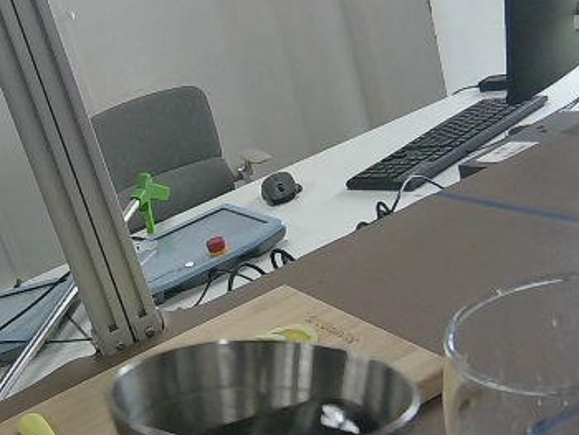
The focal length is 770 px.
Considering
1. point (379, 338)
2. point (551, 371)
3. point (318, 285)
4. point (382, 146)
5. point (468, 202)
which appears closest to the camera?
point (551, 371)

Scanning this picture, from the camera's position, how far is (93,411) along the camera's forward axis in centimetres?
60.1

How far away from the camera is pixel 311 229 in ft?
4.026

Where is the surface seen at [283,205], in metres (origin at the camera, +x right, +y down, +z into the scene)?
(-0.011, -0.021, 1.382)

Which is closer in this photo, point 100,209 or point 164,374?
point 164,374

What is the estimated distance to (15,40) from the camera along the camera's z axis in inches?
25.18

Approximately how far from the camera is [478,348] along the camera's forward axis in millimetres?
236

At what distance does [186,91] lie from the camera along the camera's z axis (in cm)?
241.6

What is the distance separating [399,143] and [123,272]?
95.4 cm

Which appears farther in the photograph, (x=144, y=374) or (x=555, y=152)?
(x=555, y=152)

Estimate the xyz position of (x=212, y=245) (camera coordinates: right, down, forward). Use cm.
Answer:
(-11.4, 4.2, 113.8)

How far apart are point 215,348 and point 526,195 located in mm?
694

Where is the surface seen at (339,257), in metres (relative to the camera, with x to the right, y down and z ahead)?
(0.052, 0.042, 0.817)

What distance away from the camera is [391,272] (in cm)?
75.1

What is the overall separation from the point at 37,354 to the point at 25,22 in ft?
1.699

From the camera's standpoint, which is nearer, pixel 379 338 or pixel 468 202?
pixel 379 338

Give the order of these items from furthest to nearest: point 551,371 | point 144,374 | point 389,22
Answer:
point 389,22 → point 551,371 → point 144,374

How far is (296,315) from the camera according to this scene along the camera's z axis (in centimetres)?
67.5

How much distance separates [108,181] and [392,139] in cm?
100.5

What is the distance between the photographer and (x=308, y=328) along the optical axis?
25.22 inches

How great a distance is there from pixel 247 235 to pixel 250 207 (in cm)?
25.7

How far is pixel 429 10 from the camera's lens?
2.492 metres

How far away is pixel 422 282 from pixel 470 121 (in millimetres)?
853
